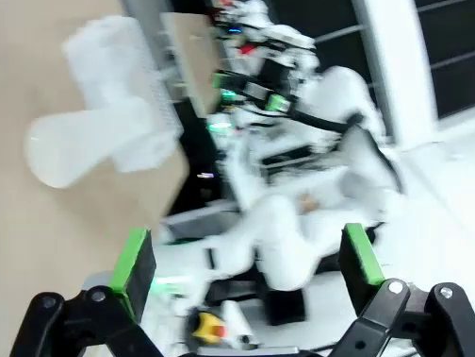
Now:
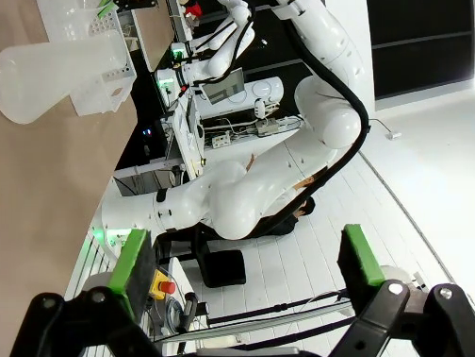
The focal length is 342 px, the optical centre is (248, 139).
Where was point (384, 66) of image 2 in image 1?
[438, 86]
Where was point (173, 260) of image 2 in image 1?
[225, 302]
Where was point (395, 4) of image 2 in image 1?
[441, 21]
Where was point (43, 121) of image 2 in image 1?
[83, 182]
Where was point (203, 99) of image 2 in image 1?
[259, 139]
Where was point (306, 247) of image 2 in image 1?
hidden
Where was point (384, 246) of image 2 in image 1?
[448, 272]
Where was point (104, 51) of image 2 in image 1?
[126, 120]
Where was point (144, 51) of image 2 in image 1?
[194, 97]
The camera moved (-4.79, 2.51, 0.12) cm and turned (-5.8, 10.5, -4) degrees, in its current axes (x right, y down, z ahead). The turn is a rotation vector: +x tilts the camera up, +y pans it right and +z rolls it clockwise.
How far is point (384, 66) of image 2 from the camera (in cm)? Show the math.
Match in image 1: (438, 86)
Lens distortion: too large to triangulate
Depth by eye ~ 484.6 cm
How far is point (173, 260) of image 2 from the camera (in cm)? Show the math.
Match in image 1: (225, 302)
Lens distortion: too large to triangulate
Depth by eye ~ 117.3 cm
